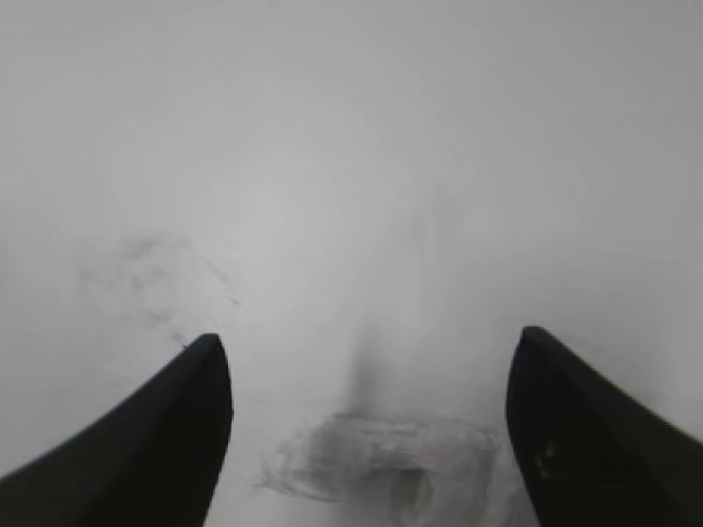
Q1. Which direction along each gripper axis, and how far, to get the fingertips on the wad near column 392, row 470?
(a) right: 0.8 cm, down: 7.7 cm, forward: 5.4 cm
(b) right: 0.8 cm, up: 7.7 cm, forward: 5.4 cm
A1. a

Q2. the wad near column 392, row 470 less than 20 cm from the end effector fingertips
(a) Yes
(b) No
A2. a

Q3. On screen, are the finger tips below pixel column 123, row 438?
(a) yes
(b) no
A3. b

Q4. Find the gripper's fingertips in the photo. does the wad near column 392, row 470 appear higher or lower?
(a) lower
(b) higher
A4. a

